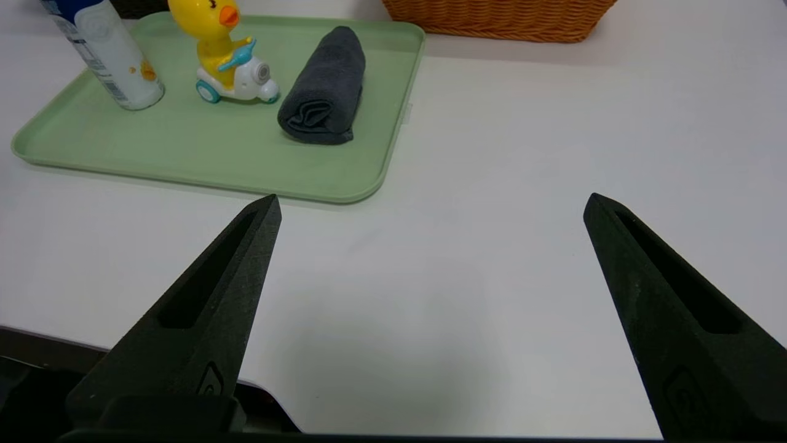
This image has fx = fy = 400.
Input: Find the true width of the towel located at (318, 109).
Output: 5.8 centimetres
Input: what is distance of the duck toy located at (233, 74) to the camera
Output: 38.4 centimetres
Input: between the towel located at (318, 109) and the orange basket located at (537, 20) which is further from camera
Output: the orange basket
